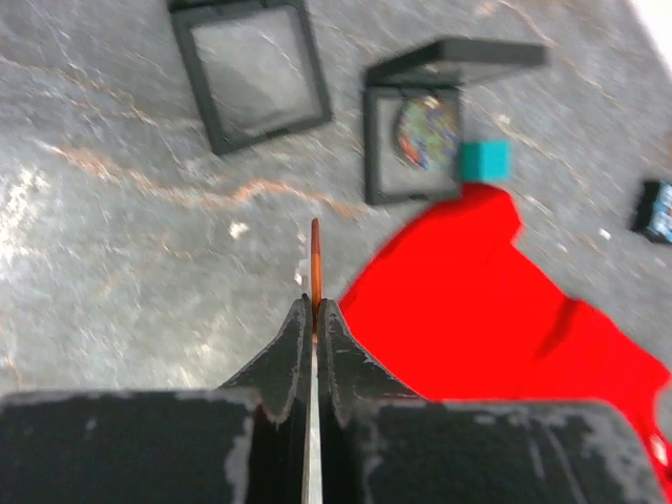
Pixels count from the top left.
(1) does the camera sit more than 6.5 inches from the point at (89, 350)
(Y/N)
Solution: Y
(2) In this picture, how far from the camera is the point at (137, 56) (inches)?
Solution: 8.3
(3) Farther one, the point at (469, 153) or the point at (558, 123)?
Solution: point at (558, 123)
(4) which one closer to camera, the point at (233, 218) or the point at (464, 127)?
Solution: point at (233, 218)
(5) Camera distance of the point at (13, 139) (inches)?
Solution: 7.6
